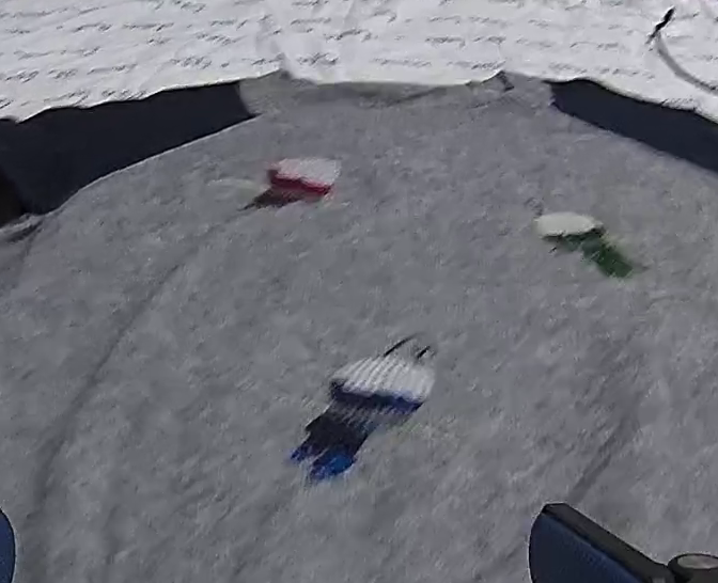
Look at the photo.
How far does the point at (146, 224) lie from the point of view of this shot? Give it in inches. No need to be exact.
14

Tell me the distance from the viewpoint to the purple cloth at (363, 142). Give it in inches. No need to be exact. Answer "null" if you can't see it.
null

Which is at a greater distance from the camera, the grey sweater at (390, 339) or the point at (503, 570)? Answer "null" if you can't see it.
grey sweater at (390, 339)

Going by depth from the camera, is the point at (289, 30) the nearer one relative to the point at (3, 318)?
No

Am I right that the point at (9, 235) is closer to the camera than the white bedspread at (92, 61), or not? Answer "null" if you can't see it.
Yes

